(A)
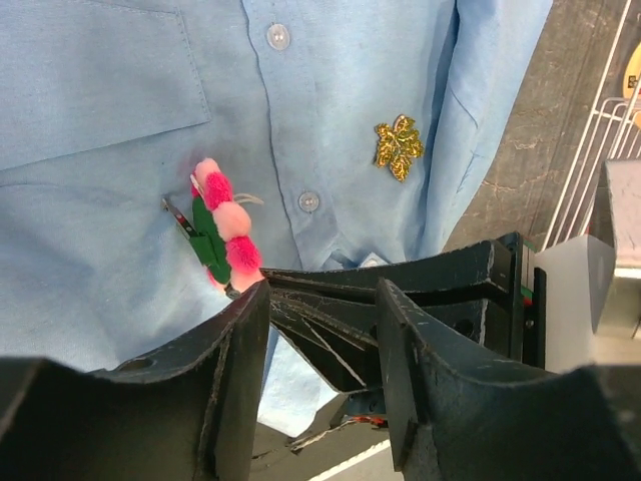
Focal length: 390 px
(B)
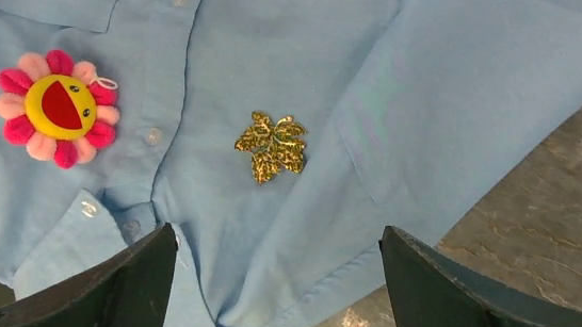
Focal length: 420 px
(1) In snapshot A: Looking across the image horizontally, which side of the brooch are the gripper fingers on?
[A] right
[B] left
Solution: A
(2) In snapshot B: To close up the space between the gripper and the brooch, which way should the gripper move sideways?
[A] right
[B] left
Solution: B
